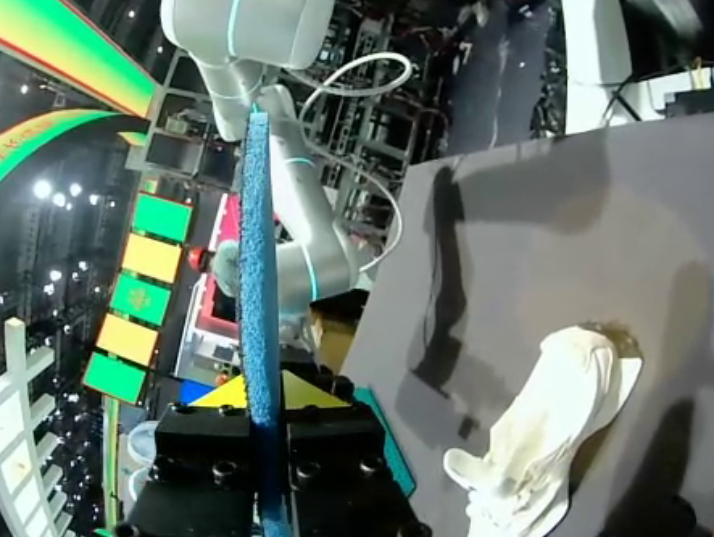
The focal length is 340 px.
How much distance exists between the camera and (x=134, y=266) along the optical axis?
6.166 metres

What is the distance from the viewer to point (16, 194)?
2999 mm

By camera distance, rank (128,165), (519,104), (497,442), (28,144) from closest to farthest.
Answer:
(497,442) < (519,104) < (28,144) < (128,165)

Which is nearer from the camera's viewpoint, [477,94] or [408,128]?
[477,94]

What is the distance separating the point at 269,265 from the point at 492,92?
2.293 meters

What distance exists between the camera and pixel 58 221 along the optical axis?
419.6cm

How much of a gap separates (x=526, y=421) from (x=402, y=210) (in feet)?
2.594

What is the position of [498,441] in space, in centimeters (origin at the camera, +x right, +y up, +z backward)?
(15.4, -17.4, -29.8)

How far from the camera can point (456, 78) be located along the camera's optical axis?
7.701 feet

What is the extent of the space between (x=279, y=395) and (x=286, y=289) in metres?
0.396

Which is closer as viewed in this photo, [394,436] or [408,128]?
[394,436]

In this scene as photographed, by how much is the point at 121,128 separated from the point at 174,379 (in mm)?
5216

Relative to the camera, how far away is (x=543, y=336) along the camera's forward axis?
400 mm

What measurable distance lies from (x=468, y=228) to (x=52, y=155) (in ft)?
19.126

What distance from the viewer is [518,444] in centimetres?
29.2

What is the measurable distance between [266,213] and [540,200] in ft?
1.628

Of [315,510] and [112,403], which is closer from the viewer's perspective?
[315,510]

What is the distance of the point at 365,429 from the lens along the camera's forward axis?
0.257ft

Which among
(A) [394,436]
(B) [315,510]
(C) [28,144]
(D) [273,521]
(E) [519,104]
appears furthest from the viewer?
(C) [28,144]

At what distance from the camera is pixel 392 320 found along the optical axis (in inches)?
34.42

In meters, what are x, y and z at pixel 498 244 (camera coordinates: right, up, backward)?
(0.245, 0.037, -0.549)

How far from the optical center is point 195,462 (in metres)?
0.065

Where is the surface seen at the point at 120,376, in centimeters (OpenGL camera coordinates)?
(-500.2, -249.5, -586.3)
